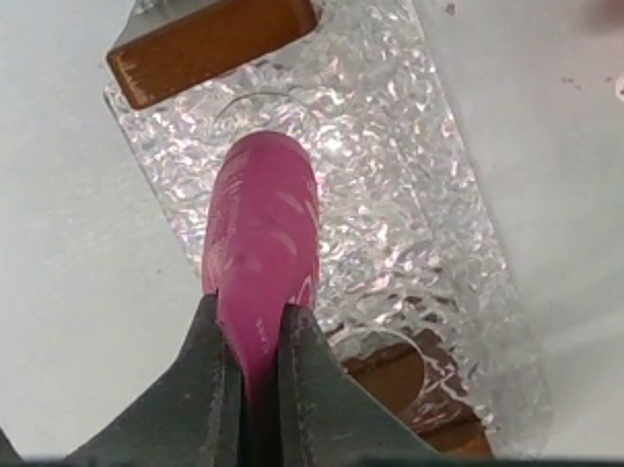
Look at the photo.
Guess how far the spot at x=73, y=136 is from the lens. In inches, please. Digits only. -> 12.3
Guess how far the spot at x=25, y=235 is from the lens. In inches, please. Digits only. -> 12.9
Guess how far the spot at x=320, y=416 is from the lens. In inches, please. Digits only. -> 3.5
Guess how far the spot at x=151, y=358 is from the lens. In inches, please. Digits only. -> 14.0
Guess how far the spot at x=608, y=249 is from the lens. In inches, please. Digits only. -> 14.0
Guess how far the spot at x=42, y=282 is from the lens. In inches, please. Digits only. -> 13.2
